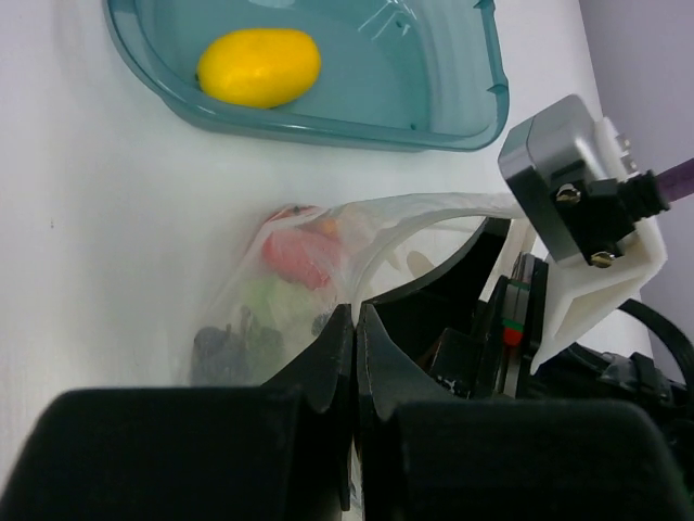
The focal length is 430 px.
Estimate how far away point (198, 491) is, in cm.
2.9
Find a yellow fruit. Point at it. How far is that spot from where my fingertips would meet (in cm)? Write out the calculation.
Where the fingertips would meet: pixel (355, 316), depth ≈ 14.9 cm
Yellow fruit: pixel (258, 67), depth ≈ 33.3 cm
Forward = object depth - fingertip depth = 33.3 - 14.9 = 18.4 cm
Right of the fingertips ≈ -7.5 cm
Down from the fingertips ≈ -17.2 cm
Distance = √(forward² + right² + down²) = √(18.4² + (-7.5)² + (-17.2)²) = 26.3 cm
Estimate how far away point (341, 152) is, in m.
0.426
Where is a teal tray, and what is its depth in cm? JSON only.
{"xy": [325, 130], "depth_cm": 32.6}
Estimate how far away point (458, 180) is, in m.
0.501
